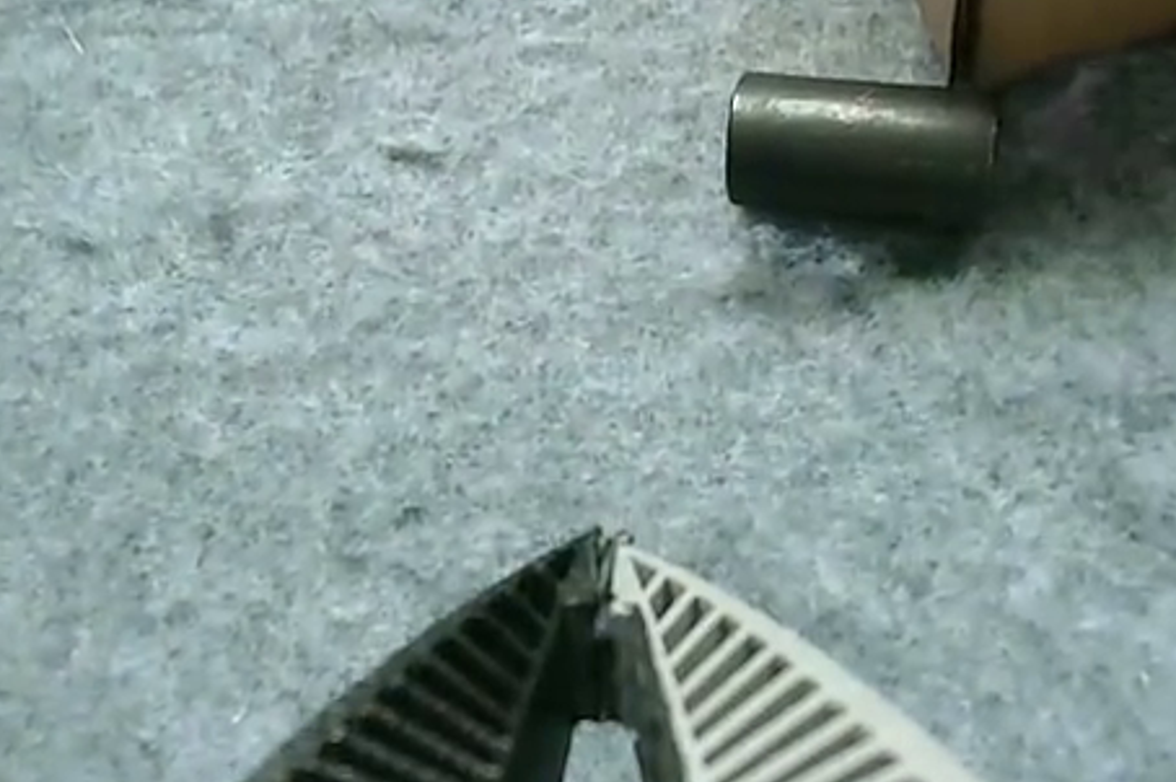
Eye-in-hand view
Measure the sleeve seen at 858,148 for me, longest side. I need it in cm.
3.4cm

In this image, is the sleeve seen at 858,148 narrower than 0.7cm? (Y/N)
N

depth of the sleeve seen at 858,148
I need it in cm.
14.9cm

